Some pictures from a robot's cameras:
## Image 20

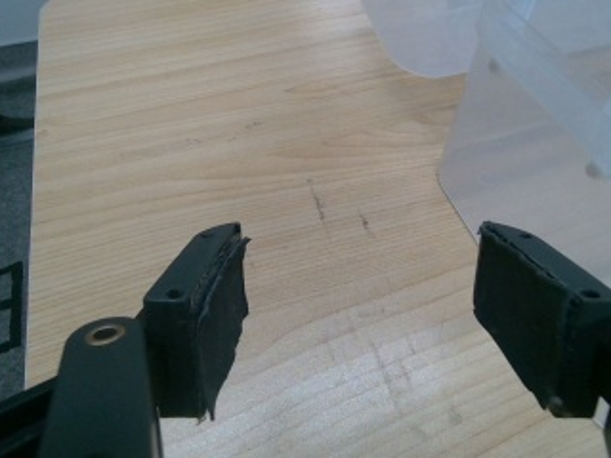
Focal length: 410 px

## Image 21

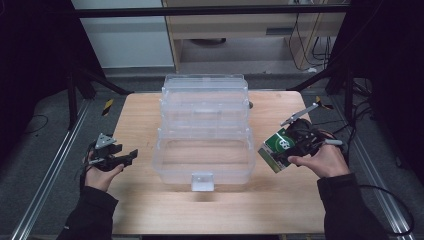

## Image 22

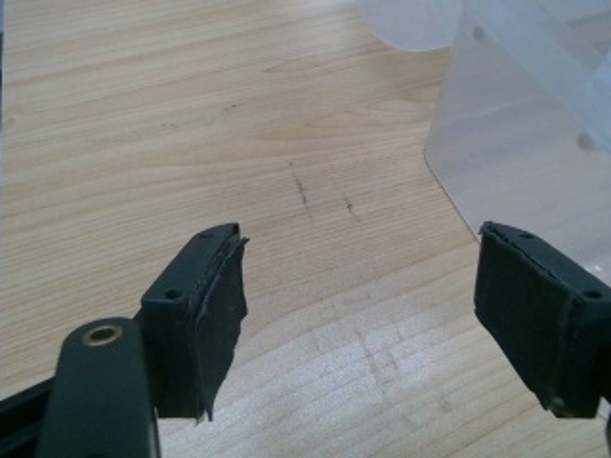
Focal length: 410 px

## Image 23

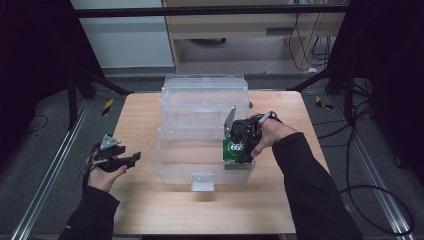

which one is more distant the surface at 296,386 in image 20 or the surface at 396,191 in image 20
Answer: the surface at 396,191 in image 20
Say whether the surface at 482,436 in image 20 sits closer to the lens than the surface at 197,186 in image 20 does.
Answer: yes
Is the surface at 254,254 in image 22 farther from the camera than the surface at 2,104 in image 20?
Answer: no
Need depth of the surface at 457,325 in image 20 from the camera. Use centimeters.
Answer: approx. 19.0 centimetres
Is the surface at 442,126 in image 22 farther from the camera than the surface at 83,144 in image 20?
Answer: no
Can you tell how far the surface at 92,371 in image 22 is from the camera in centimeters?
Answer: approx. 5.9 centimetres
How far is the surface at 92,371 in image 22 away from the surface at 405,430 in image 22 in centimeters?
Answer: approx. 13.3 centimetres
